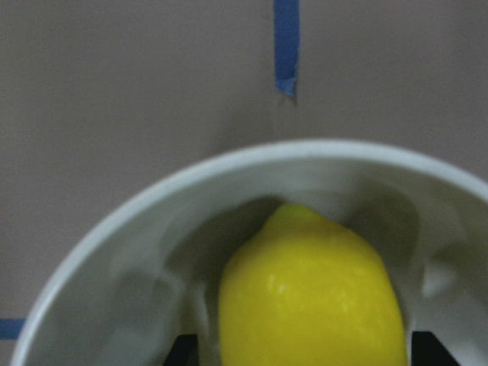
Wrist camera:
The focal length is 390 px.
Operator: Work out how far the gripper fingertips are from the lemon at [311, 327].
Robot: 0.057m.
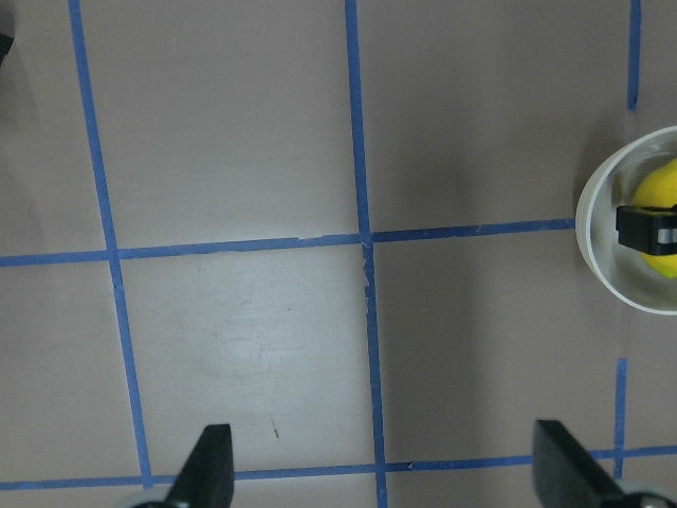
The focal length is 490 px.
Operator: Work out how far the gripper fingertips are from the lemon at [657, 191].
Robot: 0.351m.
